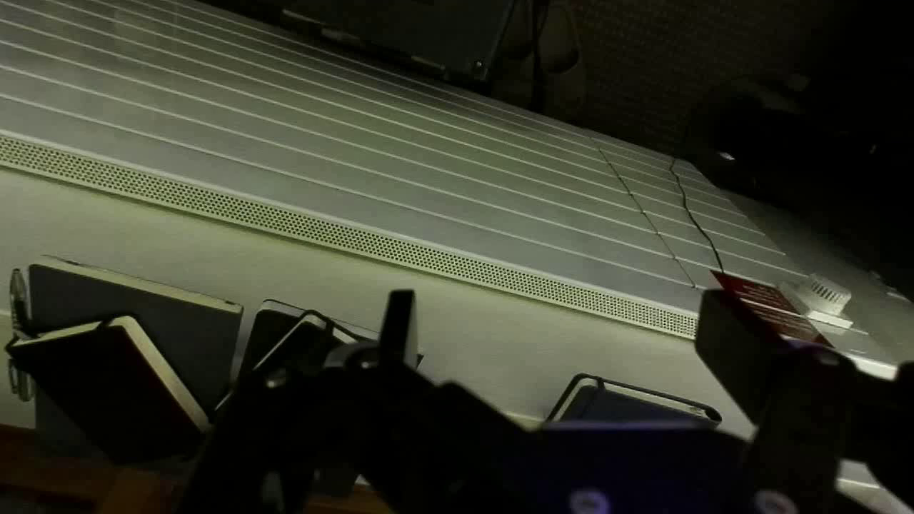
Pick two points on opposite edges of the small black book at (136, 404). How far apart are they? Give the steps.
Physical size ≈ 14.2 cm
Edges: (62, 329), (183, 451)
Size in pixels = sqrt((183 - 62)^2 + (451 - 329)^2) = 172 px
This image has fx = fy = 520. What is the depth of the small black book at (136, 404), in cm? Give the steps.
Depth = focal length * physical size / size in pixels = 520 * 14.2 / 172 = 42.9 cm
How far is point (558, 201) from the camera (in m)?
0.822
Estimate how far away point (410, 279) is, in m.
0.604
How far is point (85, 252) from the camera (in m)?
0.533
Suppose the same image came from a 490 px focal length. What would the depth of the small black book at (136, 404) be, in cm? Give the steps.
Depth = focal length * physical size / size in pixels = 490 * 14.2 / 172 = 40.5 cm
